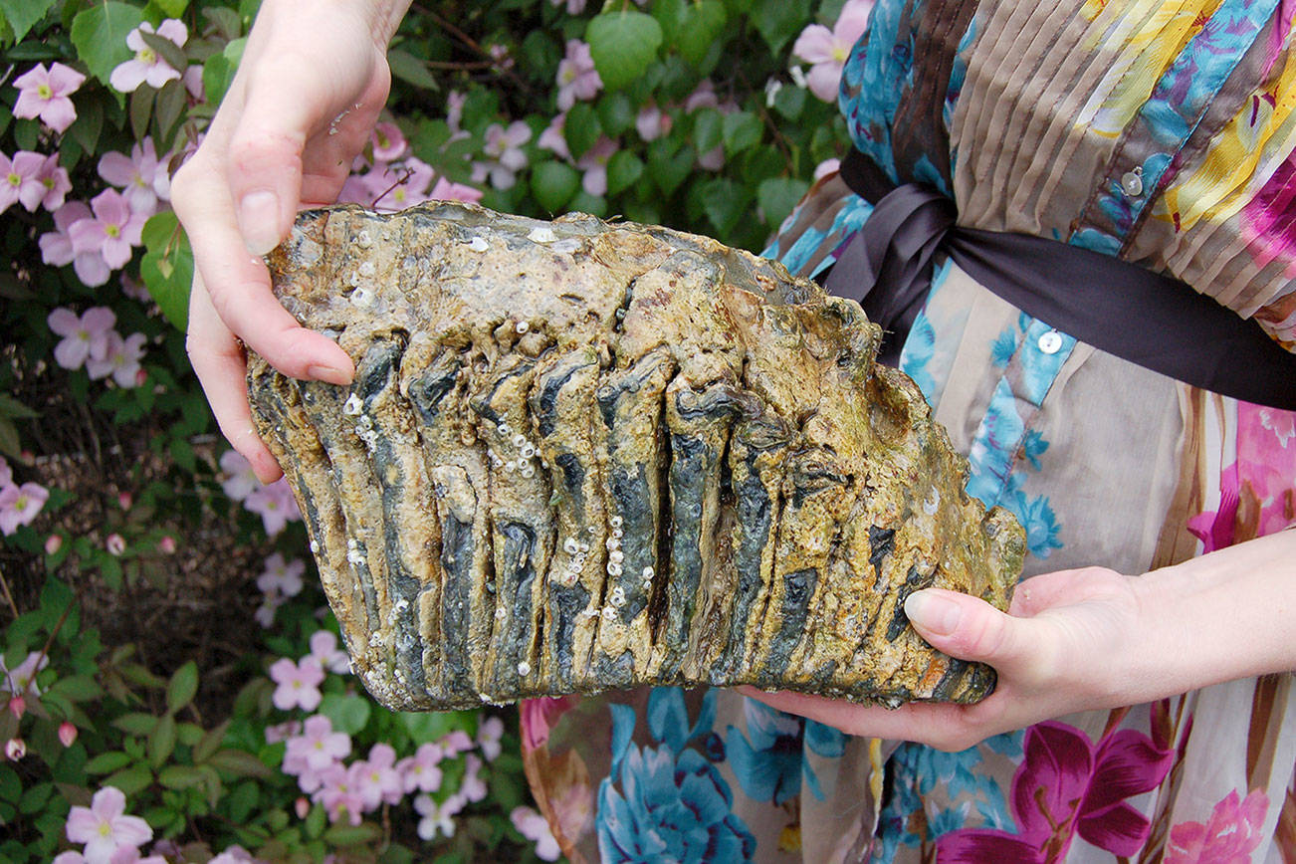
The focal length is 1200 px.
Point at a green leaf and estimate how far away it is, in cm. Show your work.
Position in the image: (167, 267)
Edges: (159, 213), (179, 329)
Size in pixels = √((179 - 159)² + (329 - 213)²) = 118 px
True size ≈ 5.0 cm
Depth = focal length · true size / size in pixels = 1200 · 5.0 / 118 = 50.8 cm
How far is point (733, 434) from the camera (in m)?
0.352
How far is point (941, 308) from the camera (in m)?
0.438
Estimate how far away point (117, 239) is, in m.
0.583
